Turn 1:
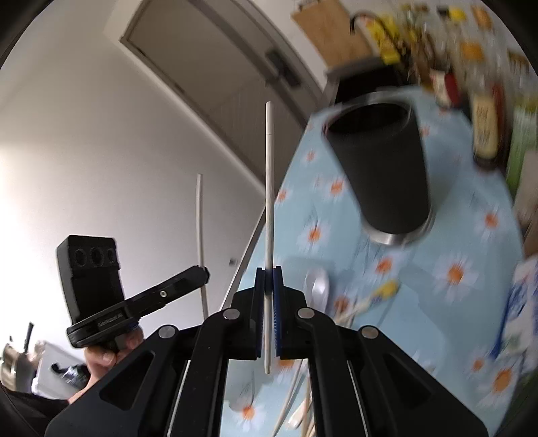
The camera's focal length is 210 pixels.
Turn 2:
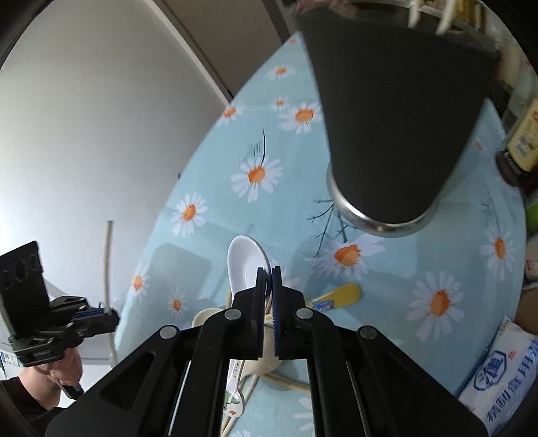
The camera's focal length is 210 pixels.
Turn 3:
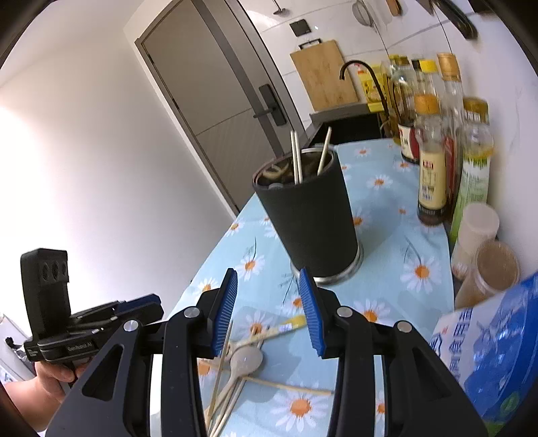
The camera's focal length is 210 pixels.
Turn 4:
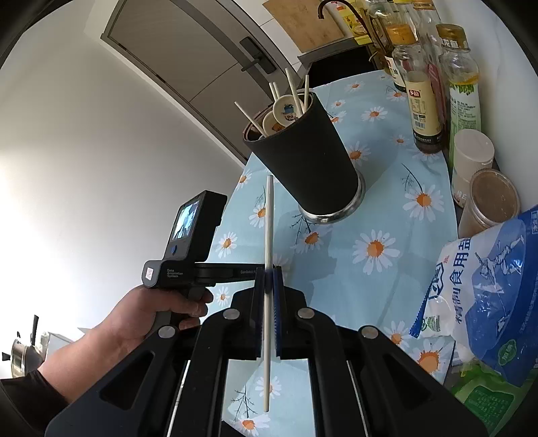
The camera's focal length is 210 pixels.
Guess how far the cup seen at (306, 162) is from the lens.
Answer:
roughly 225 mm
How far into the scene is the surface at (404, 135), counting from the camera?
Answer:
roughly 285 mm
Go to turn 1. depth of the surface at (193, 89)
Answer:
roughly 1214 mm
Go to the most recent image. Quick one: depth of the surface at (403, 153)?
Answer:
roughly 272 mm
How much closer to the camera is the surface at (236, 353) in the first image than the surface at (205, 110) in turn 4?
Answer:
1343 mm
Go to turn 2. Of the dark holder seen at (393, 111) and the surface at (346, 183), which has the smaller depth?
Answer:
the dark holder seen at (393, 111)
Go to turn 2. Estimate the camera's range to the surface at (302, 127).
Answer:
roughly 240 mm
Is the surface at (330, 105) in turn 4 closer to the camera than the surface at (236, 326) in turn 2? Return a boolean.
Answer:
false
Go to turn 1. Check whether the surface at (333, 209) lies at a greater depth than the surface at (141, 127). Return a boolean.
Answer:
false
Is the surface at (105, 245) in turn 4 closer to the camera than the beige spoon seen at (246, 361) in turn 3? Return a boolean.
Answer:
false
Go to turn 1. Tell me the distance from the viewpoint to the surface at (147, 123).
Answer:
roughly 1169 mm
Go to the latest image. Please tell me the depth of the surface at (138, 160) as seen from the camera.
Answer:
roughly 1212 mm
